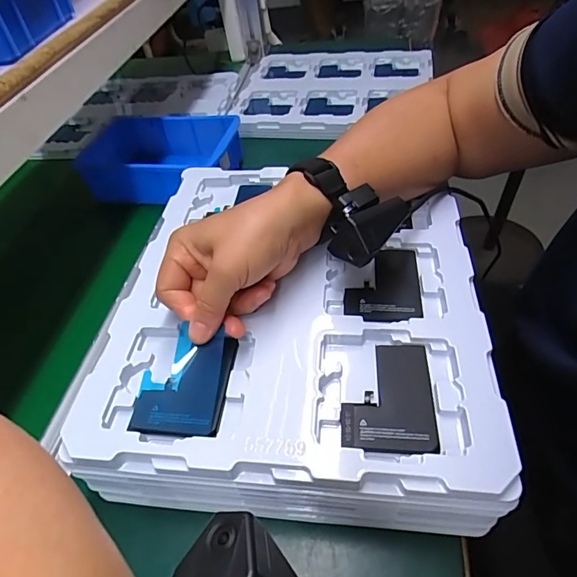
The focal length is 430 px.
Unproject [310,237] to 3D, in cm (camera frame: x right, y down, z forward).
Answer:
(1.6, -3.8, 32.1)

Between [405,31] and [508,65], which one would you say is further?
[405,31]

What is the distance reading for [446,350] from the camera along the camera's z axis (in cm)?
29.7

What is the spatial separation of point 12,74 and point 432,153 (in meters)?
0.334

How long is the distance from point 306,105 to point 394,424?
0.572m

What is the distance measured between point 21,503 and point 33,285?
0.569 m

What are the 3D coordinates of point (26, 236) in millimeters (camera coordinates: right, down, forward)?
(-337, -67, 549)

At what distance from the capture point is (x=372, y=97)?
0.684 meters

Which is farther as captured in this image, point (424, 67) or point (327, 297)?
point (424, 67)

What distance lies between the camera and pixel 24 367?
1.838 ft

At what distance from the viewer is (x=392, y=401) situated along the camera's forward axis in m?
0.278

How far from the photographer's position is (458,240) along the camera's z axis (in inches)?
14.41

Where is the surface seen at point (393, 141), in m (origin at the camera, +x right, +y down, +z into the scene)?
(0.084, -0.118, 0.342)

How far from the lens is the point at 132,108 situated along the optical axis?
2.530 feet

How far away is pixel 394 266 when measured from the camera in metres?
0.358

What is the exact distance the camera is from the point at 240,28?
2.808 ft

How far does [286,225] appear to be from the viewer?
0.291m

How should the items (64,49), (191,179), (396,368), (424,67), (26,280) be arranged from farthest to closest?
(424,67)
(26,280)
(191,179)
(64,49)
(396,368)

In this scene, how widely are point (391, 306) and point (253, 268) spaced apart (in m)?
0.115

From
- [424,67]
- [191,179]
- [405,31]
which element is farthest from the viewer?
[405,31]

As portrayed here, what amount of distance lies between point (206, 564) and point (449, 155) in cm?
34.5

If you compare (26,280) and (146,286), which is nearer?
(146,286)

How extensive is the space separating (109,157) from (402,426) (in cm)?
56.4
